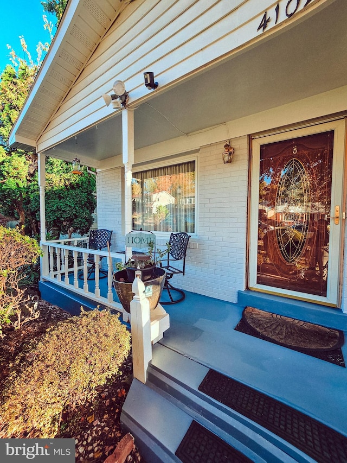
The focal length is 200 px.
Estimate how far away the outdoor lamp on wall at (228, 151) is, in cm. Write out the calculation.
Endpoints: (229, 142), (225, 164)
Real span ≈ 31.8 cm
Apparent span = √((229 - 225)² + (164 - 142)²) = 22 px
Distance from the camera = focal length × real span / apparent span = 200 × 31.8 / 22 = 289.1 cm
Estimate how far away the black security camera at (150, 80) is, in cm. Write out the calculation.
Endpoints: (145, 72), (154, 90)
Real span ≈ 18.9 cm
Apparent span = √((154 - 145)² + (90 - 72)²) = 20 px
Distance from the camera = focal length × real span / apparent span = 200 × 18.9 / 20 = 189.0 cm
